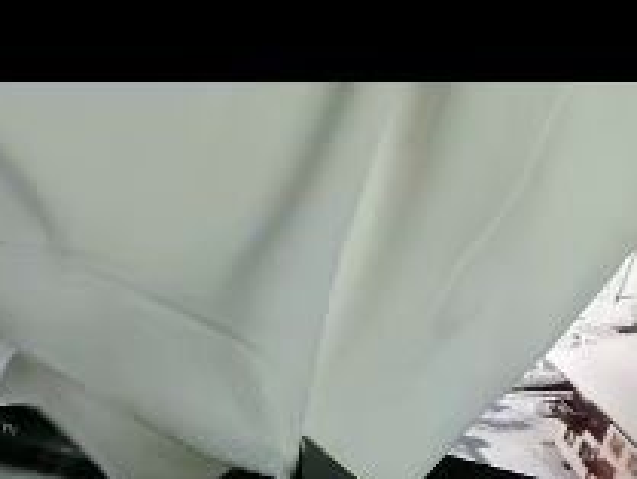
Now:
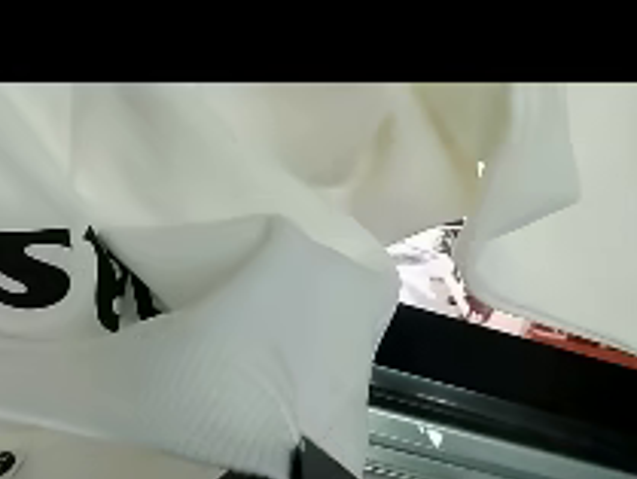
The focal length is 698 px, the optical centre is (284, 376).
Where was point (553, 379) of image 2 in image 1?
out of view
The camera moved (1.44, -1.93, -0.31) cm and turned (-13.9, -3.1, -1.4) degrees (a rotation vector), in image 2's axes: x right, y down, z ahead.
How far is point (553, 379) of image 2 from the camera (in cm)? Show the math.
Same point in image 1: out of view, so can't triangulate
Estimated depth ≈ 45.5 cm
